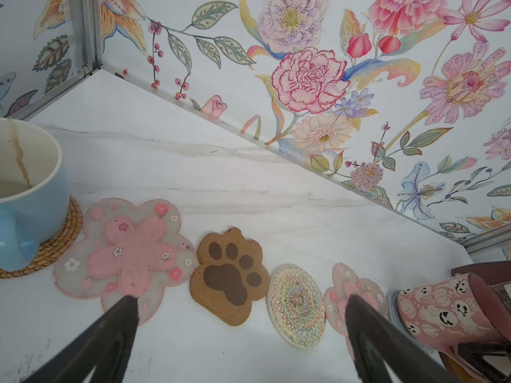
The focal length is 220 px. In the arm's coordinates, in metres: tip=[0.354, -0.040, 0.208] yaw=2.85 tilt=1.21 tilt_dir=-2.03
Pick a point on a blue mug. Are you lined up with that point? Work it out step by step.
Blue mug: at (4, 185)
Where the gripper would land, going straight down: (165, 355)
Gap right in the picture: about -0.200 m
Gap up in the picture: about 0.129 m
Picture right, in the arm's axes = (cos(yaw), sin(yaw)) = (cos(2.85), sin(2.85)) = (-0.958, 0.287)
Picture up, in the arm's axes = (-sin(yaw), cos(yaw)) = (-0.287, -0.958)
Move = gap right * picture right + gap up * picture up = -0.200 * (-0.958, 0.287) + 0.129 * (-0.287, -0.958) = (0.155, -0.181) m
Target = tip + move = (0.354, -0.040) + (0.155, -0.181) = (0.509, -0.221) m
Length of the move = sqrt(0.155^2 + (-0.181)^2) = 0.238 m
Lined up (within 0.02 m)? 0.238 >= 0.02, so no
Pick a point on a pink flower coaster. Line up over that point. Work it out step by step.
Pink flower coaster: at (131, 248)
Where the gripper would land, going straight down: (165, 355)
Gap right in the picture: about -0.065 m
Gap up in the picture: about 0.102 m
Picture right, in the arm's axes = (cos(yaw), sin(yaw)) = (cos(2.85), sin(2.85)) = (-0.958, 0.287)
Picture up, in the arm's axes = (-sin(yaw), cos(yaw)) = (-0.287, -0.958)
Move = gap right * picture right + gap up * picture up = -0.065 * (-0.958, 0.287) + 0.102 * (-0.287, -0.958) = (0.033, -0.116) m
Target = tip + move = (0.354, -0.040) + (0.033, -0.116) = (0.387, -0.156) m
Length of the move = sqrt(0.033^2 + (-0.116)^2) = 0.121 m
Lined up before moving (within 0.02 m)? 0.121 >= 0.02, so no
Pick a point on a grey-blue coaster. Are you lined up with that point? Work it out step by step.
Grey-blue coaster: at (393, 305)
Where the gripper would land, going straight down: (165, 355)
Gap right in the picture: about 0.399 m
Gap up in the picture: about 0.078 m
Picture right, in the arm's axes = (cos(yaw), sin(yaw)) = (cos(2.85), sin(2.85)) = (-0.958, 0.287)
Picture up, in the arm's axes = (-sin(yaw), cos(yaw)) = (-0.287, -0.958)
Move = gap right * picture right + gap up * picture up = 0.399 * (-0.958, 0.287) + 0.078 * (-0.287, -0.958) = (-0.405, 0.040) m
Target = tip + move = (0.354, -0.040) + (-0.405, 0.040) = (-0.051, 0.000) m
Length of the move = sqrt((-0.405)^2 + 0.040^2) = 0.407 m
Lined up (within 0.02 m)? 0.407 >= 0.02, so no
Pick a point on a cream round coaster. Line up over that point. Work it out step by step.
Cream round coaster: at (297, 305)
Where the gripper would land, going straight down: (165, 355)
Gap right in the picture: about 0.178 m
Gap up in the picture: about 0.060 m
Picture right, in the arm's axes = (cos(yaw), sin(yaw)) = (cos(2.85), sin(2.85)) = (-0.958, 0.287)
Picture up, in the arm's axes = (-sin(yaw), cos(yaw)) = (-0.287, -0.958)
Move = gap right * picture right + gap up * picture up = 0.178 * (-0.958, 0.287) + 0.060 * (-0.287, -0.958) = (-0.188, -0.006) m
Target = tip + move = (0.354, -0.040) + (-0.188, -0.006) = (0.166, -0.046) m
Length of the move = sqrt((-0.188)^2 + (-0.006)^2) = 0.188 m
Lined up before moving (within 0.02 m)? 0.188 >= 0.02, so no
